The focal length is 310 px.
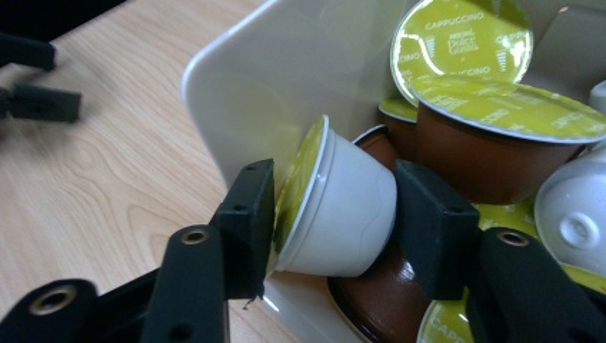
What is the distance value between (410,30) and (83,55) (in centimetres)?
31.4

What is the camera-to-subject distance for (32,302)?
0.172 feet

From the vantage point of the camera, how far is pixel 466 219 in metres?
0.07

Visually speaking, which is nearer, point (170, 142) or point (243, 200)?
point (243, 200)

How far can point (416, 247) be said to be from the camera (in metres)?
0.08

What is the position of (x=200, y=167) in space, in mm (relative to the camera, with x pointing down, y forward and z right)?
(-2, 199, -65)

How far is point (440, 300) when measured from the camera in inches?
2.84

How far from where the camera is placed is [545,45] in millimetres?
126

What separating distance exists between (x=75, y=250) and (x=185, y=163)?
79 mm

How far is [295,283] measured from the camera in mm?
103

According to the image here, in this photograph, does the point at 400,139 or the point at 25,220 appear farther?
the point at 25,220

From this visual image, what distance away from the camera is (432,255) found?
0.232 feet

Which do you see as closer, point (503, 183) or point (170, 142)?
point (503, 183)

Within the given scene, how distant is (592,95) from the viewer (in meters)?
0.11

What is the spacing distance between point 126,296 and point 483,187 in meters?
0.10

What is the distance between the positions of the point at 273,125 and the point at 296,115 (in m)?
0.01

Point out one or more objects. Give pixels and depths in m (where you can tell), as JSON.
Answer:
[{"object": "yellow-green foil lid", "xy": [300, 177]}, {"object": "white rectangular box", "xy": [249, 79], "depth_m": 0.087}]

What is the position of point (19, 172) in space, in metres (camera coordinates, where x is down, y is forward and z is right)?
(0.001, 0.220, -0.202)
